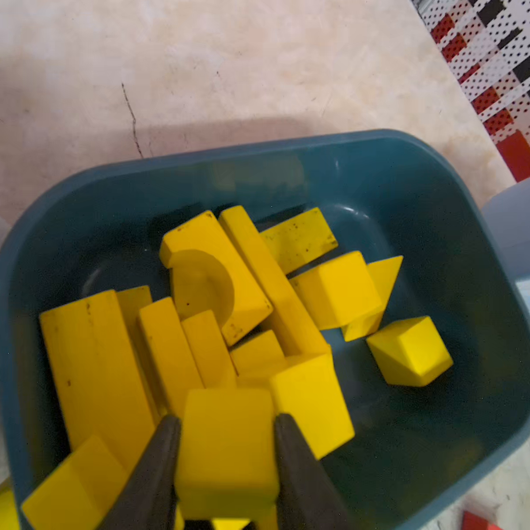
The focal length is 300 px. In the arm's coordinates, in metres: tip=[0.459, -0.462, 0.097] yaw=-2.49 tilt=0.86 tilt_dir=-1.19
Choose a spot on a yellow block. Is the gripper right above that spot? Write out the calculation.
Yellow block: pixel (407, 346)
Going straight down, the gripper lands at: (225, 430)
Gap right in the picture ~ 0.128 m
Gap up in the picture ~ 0.031 m
Picture right, in the arm's axes = (cos(yaw), sin(yaw)) = (cos(-2.49), sin(-2.49)) = (-0.795, -0.606)
Picture up, in the arm's axes = (-sin(yaw), cos(yaw)) = (0.606, -0.795)
Move = gap right * picture right + gap up * picture up = 0.128 * (-0.795, -0.606) + 0.031 * (0.606, -0.795) = (-0.083, -0.102) m
New position = tip + move = (0.459, -0.462) + (-0.083, -0.102) = (0.376, -0.564) m
Length of the move = sqrt((-0.083)**2 + (-0.102)**2) = 0.132 m
Lined up (within 0.02 m)? 0.132 >= 0.02, so no
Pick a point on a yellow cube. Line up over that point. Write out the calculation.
Yellow cube: pixel (336, 289)
Going straight down, the gripper lands at: (225, 430)
Gap right in the picture ~ 0.061 m
Gap up in the picture ~ 0.052 m
Picture right, in the arm's axes = (cos(yaw), sin(yaw)) = (cos(-2.49), sin(-2.49)) = (-0.795, -0.606)
Picture up, in the arm's axes = (-sin(yaw), cos(yaw)) = (0.606, -0.795)
Move = gap right * picture right + gap up * picture up = 0.061 * (-0.795, -0.606) + 0.052 * (0.606, -0.795) = (-0.017, -0.078) m
New position = tip + move = (0.459, -0.462) + (-0.017, -0.078) = (0.442, -0.540) m
Length of the move = sqrt((-0.017)**2 + (-0.078)**2) = 0.080 m
Lined up already (within 0.02 m)? 0.080 >= 0.02, so no
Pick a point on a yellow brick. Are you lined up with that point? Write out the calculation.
Yellow brick: pixel (198, 247)
Going straight down, the gripper lands at: (225, 430)
Gap right in the picture ~ -0.004 m
Gap up in the picture ~ 0.070 m
Picture right, in the arm's axes = (cos(yaw), sin(yaw)) = (cos(-2.49), sin(-2.49)) = (-0.795, -0.606)
Picture up, in the arm's axes = (-sin(yaw), cos(yaw)) = (0.606, -0.795)
Move = gap right * picture right + gap up * picture up = -0.004 * (-0.795, -0.606) + 0.070 * (0.606, -0.795) = (0.046, -0.053) m
New position = tip + move = (0.459, -0.462) + (0.046, -0.053) = (0.505, -0.515) m
Length of the move = sqrt(0.046**2 + (-0.053)**2) = 0.070 m
Lined up (within 0.02 m)? 0.070 >= 0.02, so no
